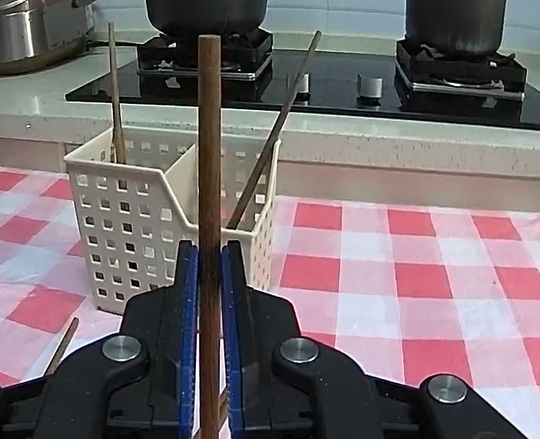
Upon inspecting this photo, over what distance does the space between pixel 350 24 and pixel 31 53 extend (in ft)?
2.348

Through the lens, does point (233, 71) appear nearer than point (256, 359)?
No

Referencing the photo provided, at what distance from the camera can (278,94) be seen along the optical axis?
0.677 meters

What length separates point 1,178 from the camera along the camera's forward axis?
62.4 centimetres

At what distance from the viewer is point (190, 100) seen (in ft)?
2.127

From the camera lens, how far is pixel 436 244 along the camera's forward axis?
20.15 inches

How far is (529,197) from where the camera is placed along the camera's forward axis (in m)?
0.564

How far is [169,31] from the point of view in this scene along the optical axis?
29.86 inches

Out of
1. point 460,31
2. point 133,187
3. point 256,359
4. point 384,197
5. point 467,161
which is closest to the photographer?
point 256,359

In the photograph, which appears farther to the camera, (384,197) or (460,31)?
(460,31)

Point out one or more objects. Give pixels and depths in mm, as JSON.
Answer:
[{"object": "white basket", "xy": [143, 225], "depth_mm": 340}, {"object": "checkered counter", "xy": [435, 310], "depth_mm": 415}]

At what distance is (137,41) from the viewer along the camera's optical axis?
3.515 feet

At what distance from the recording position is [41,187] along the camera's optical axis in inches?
23.88

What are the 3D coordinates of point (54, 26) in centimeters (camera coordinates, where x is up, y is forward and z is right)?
(38.6, 83.8, -43.8)

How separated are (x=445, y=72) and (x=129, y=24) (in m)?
0.796

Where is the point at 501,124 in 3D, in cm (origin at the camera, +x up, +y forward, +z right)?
(11.7, 58.7, 32.1)

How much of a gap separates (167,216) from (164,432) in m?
0.272

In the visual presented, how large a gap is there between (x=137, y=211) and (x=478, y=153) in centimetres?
40.7
